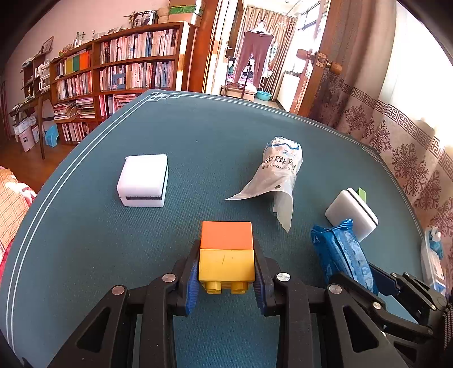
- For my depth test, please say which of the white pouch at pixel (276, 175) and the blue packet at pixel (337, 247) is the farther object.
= white pouch
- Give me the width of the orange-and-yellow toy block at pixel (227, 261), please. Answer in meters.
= 0.031
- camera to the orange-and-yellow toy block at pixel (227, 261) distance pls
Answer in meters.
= 0.093
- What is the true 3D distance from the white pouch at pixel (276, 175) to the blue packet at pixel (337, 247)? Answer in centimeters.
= 8.6
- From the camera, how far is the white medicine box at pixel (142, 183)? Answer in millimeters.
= 143
